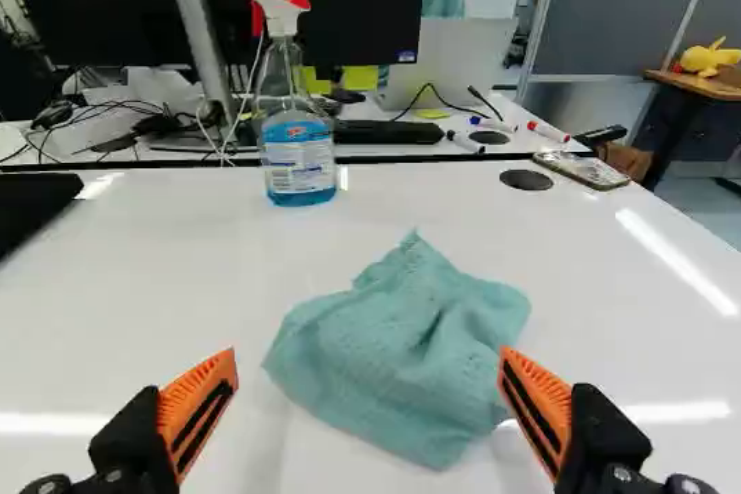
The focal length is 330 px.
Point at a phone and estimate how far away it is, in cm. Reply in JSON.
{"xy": [581, 167], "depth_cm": 60.3}
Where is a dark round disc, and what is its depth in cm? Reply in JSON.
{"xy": [526, 181], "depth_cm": 58.0}
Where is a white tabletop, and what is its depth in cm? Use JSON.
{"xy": [87, 316], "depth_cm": 32.1}
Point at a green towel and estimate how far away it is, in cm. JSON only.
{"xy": [400, 341], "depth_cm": 24.4}
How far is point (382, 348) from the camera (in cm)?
24.0
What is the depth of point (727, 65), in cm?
161.4
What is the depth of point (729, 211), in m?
2.094
